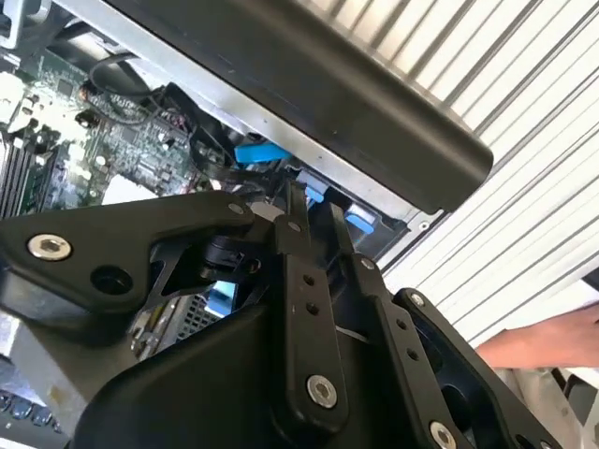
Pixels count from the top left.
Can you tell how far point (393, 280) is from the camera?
Approximately 41.7 cm.
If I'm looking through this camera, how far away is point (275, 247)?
Approximately 11.1 cm.
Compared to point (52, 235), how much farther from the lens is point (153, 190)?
Approximately 28.1 cm.
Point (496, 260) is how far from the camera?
Approximately 38.8 cm.
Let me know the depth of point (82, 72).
Approximately 29.7 cm.
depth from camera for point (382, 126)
Approximately 15.5 cm.
